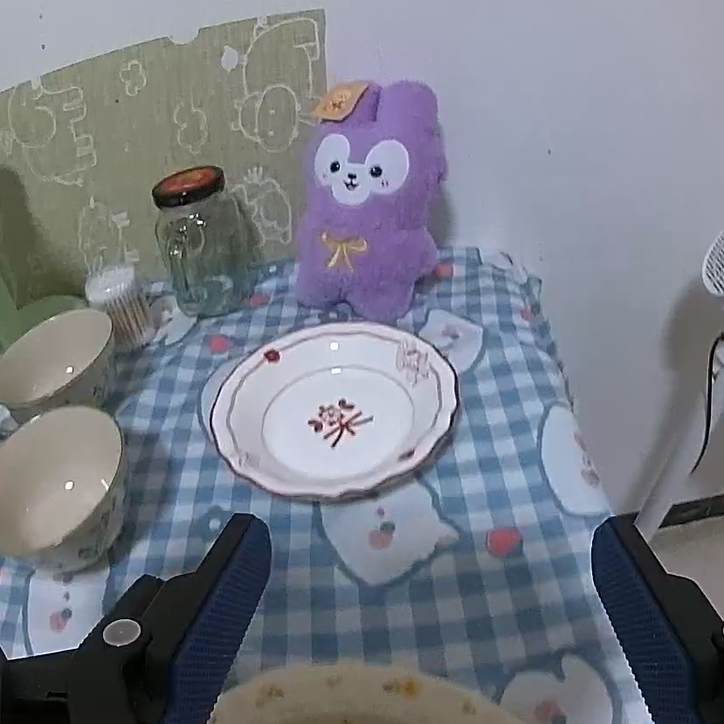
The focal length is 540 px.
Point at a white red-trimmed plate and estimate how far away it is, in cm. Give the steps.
Pixel: (329, 412)
Edges: (211, 423), (458, 399)
Size in pixels = √((458 − 211)² + (423 − 399)²) = 248 px
True size ≈ 17.7 cm
Depth = focal length × true size / size in pixels = 540 × 17.7 / 248 = 38.5 cm
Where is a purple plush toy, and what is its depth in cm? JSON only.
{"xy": [378, 164], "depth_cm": 43.9}
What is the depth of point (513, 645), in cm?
27.0
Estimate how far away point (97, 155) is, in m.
0.46
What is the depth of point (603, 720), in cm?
23.1
